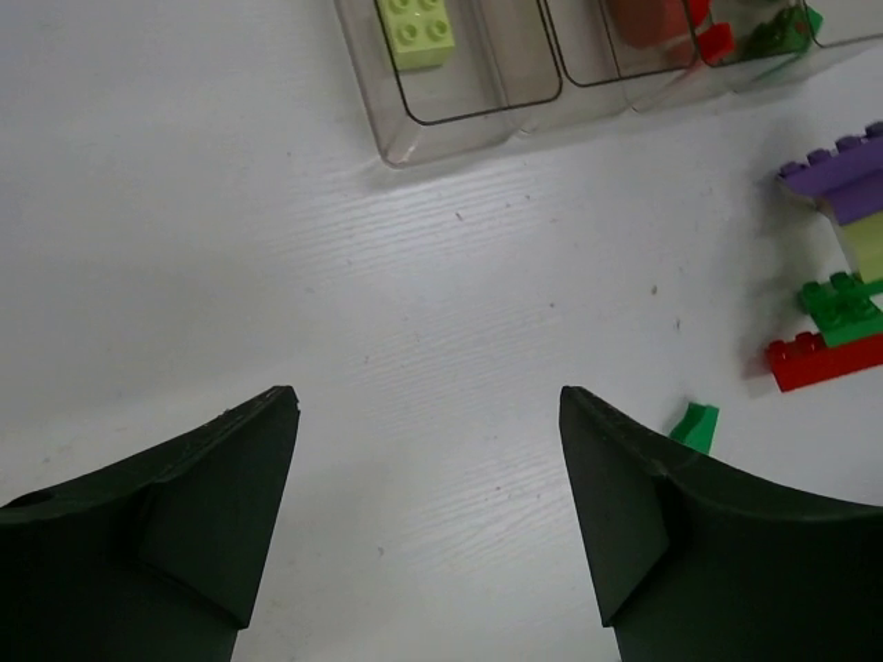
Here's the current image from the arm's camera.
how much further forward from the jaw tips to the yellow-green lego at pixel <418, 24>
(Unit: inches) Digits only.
8.3
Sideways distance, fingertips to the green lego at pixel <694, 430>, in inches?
right by 6.2
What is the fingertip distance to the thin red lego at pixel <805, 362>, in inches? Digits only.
11.0
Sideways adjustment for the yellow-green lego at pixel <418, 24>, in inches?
left by 0.3
